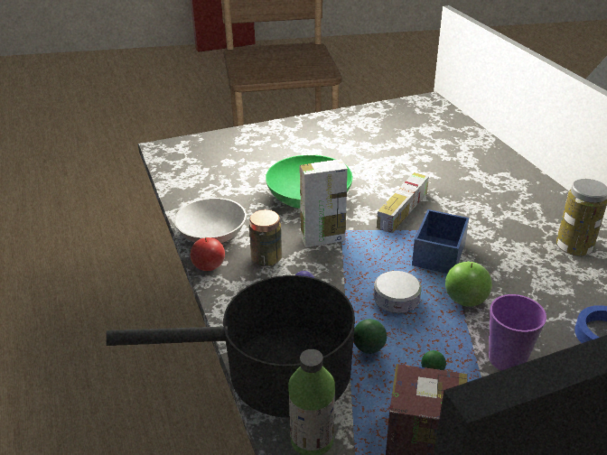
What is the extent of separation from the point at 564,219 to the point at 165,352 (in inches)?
49.28

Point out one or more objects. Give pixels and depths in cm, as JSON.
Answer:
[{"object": "bin", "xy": [440, 233], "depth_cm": 135.2}, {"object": "bottle", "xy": [312, 405], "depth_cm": 88.0}, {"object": "cup", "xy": [512, 340], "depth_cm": 101.2}, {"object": "jar", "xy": [583, 217], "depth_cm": 125.3}]

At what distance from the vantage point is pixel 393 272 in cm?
122.0

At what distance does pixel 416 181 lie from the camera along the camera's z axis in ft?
4.796

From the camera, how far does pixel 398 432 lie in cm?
90.2

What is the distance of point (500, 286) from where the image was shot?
1238 millimetres

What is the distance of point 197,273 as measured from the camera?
1.283 m

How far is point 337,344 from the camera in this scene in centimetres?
111.5

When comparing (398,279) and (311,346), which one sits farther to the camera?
(398,279)

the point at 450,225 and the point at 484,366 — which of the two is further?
the point at 450,225

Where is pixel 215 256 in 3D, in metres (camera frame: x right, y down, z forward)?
(-0.165, 0.055, 1.256)

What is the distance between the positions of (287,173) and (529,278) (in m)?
0.590

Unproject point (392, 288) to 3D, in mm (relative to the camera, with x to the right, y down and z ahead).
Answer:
(159, 109, 1183)

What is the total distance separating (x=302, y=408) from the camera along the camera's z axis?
0.887 metres

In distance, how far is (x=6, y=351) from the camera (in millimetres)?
2044

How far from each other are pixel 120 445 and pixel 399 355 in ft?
3.235

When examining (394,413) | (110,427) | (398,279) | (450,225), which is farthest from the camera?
(110,427)

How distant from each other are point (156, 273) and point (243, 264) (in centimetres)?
111.0
